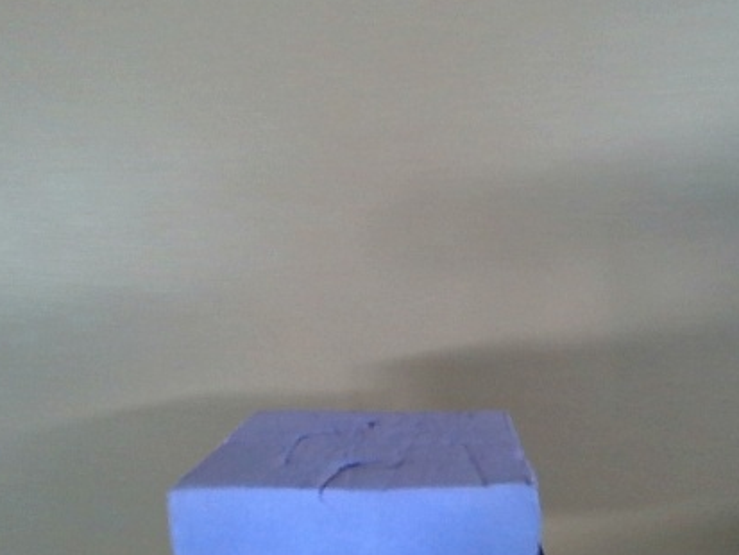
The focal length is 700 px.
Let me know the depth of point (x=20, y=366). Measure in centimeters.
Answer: 24.2 centimeters or so.
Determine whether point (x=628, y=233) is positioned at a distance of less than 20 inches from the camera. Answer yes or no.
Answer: yes
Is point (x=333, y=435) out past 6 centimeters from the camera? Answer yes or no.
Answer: yes
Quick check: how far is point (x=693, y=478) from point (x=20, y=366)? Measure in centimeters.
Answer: approx 23.9 centimeters
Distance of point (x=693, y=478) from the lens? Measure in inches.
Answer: Point (x=693, y=478) sits about 9.4 inches away.
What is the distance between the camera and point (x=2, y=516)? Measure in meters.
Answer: It's 0.247 meters away.
